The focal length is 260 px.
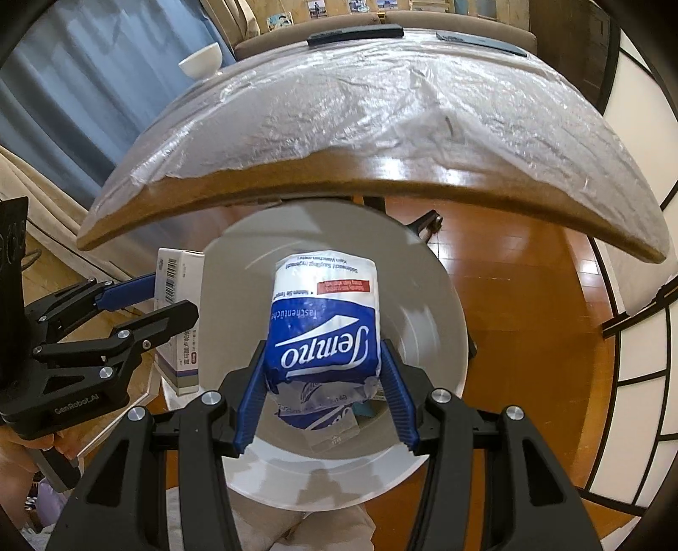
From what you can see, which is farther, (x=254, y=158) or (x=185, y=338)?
(x=254, y=158)

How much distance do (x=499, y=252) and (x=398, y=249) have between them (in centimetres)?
96.8

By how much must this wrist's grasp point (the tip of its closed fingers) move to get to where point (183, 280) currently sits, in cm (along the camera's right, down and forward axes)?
(-9.2, -4.0, 1.8)

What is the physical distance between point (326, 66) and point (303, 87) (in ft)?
0.211

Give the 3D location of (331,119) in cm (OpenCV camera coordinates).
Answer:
(0.3, -12.6, 16.9)

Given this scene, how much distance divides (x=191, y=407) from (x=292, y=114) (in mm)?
222

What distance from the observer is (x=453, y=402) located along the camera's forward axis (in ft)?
0.217

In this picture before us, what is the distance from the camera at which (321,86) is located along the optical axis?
203 millimetres

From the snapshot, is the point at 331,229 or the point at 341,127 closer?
the point at 341,127

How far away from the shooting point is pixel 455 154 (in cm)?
12.9

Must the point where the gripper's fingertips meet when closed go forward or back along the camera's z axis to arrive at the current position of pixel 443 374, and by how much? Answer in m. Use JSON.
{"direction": "forward", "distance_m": 0.043}

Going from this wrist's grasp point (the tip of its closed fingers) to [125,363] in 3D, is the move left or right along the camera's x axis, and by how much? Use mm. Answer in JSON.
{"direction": "left", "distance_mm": 92}

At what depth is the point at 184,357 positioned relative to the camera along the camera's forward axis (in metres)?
0.141

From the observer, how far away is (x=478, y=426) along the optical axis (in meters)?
0.062

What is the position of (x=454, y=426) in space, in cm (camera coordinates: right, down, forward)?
(3.5, 3.9, 5.8)

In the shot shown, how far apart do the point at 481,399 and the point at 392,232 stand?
82.7cm

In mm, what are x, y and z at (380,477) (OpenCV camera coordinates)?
(42, 147, 158)

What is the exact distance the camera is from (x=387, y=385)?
3.67 inches

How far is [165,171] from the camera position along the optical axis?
0.696ft

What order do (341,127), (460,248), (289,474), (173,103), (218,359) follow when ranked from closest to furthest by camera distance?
(341,127) < (289,474) < (218,359) < (173,103) < (460,248)

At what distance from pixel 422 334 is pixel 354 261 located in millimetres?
98

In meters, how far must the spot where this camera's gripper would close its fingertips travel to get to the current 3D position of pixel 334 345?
0.027

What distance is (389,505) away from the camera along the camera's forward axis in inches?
26.15

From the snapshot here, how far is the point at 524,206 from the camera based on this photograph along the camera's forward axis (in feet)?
0.361

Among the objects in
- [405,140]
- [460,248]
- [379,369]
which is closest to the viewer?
[379,369]

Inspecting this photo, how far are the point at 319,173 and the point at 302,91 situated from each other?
13.9 centimetres

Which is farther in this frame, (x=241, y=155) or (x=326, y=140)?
(x=241, y=155)
